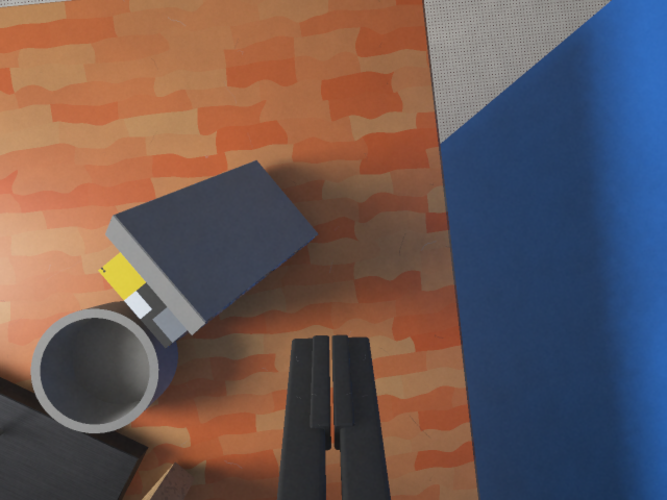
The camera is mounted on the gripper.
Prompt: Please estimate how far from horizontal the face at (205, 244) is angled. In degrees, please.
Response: 49

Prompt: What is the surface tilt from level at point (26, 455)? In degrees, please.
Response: 0

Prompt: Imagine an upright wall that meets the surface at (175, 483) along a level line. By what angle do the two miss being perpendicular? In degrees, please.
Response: 90

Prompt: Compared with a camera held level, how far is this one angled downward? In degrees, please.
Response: 88

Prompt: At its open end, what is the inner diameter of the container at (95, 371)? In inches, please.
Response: 2.3

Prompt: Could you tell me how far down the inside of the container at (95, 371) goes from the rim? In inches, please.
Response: 1.0

